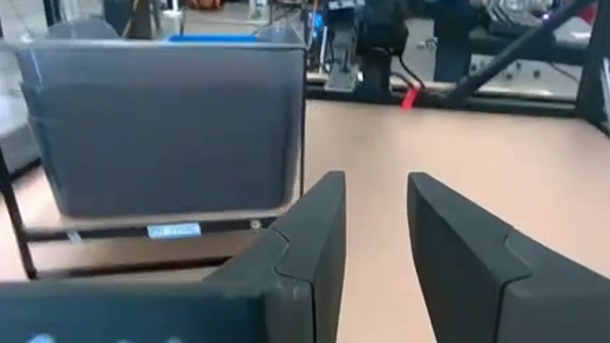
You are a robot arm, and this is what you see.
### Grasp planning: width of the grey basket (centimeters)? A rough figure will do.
18 cm

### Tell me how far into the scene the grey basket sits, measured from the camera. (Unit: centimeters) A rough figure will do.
31 cm

